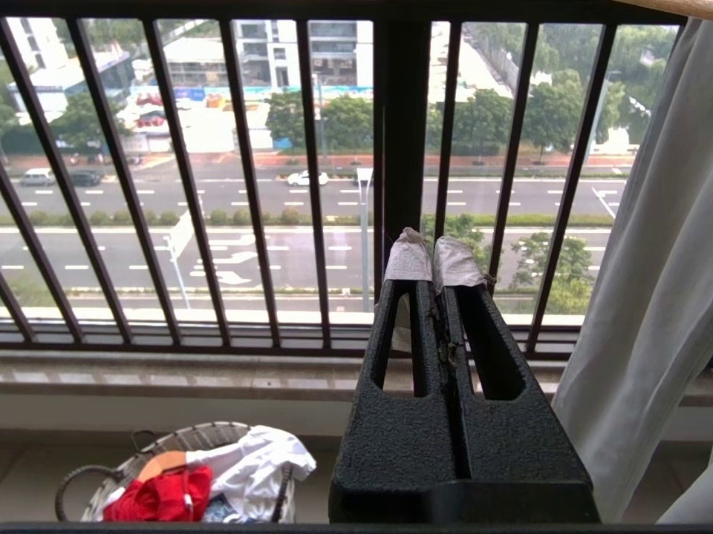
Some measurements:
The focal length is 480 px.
Q1. What depth would a depth sensor at the camera report for pixel (654, 131)?
A1. The depth is 502 millimetres.

Q2. I need the actual distance from pixel (268, 154) to pixel (350, 229), not the on-screen one.
A2. It's about 234 millimetres.

Q3. Let me know the depth of pixel (561, 331).
A3. About 1177 millimetres.

